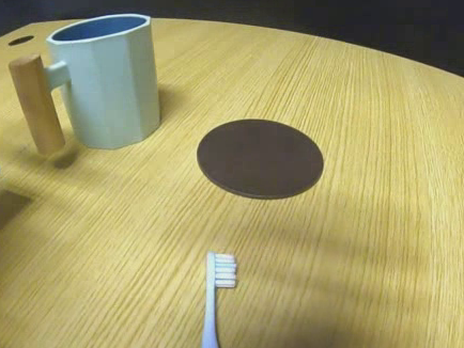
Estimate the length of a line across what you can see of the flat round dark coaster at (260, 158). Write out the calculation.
Physical size ≈ 9.1 cm
Edge pixels: (197, 159), (323, 159)
Apparent size = 323 - 197 = 126 px
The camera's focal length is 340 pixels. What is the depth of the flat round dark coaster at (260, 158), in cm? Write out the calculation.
Depth = focal length * physical size / apparent size = 340 * 9.1 / 126 = 24.6 cm
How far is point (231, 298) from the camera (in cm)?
16.4
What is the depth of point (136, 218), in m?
0.20
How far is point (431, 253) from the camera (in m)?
0.18
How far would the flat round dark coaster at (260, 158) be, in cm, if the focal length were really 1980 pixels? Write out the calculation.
Depth = focal length * physical size / apparent size = 1980 * 9.1 / 126 = 143.0 cm
